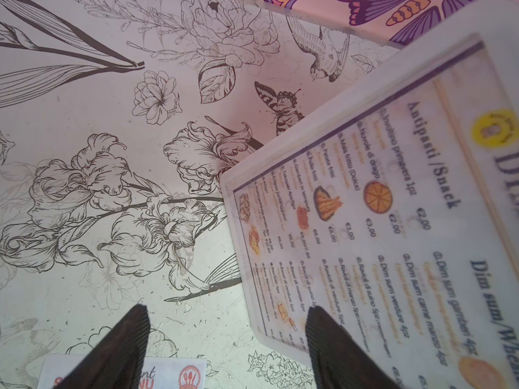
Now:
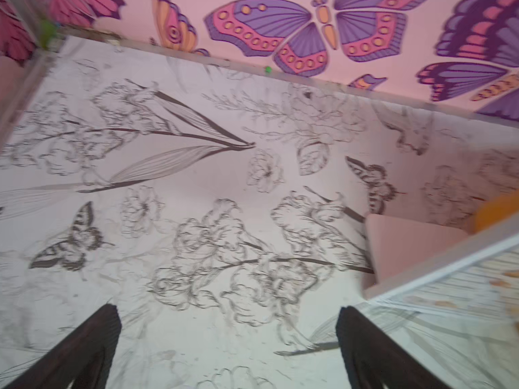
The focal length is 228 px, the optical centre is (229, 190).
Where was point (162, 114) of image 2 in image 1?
[4, 17]
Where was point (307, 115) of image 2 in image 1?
[212, 31]
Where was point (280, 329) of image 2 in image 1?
[172, 275]
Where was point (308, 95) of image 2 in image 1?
[215, 6]
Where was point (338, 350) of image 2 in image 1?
[236, 287]
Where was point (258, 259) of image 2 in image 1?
[146, 202]
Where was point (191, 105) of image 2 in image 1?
[50, 8]
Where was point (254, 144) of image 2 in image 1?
[142, 65]
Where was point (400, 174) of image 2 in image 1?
[311, 102]
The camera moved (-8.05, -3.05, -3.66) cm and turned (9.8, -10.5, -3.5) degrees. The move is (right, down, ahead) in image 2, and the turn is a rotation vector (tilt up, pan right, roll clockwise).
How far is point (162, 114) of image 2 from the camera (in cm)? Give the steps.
In image 1: (4, 17)
Lens distortion: small, but non-square pixels can throw off triangulation
Depth ≈ 34.7 cm
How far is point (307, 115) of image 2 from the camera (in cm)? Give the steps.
In image 1: (212, 31)
Lens distortion: small, but non-square pixels can throw off triangulation
Depth ≈ 37.0 cm
